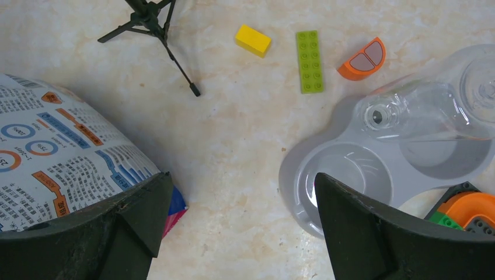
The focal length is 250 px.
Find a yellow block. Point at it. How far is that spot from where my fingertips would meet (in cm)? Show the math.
Where the fingertips would meet: pixel (240, 176), depth ≈ 14.9 cm
Yellow block: pixel (253, 41), depth ≈ 37.8 cm
Forward = object depth − fingertip depth = 37.8 − 14.9 = 22.9 cm
Right of the fingertips ≈ 1.3 cm
Down from the fingertips ≈ -17.2 cm
Distance = √(forward² + right² + down²) = √(22.9² + 1.3² + (-17.2)²) = 28.7 cm
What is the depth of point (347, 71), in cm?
37.2
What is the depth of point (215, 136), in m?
0.399
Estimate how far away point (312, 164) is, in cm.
35.7
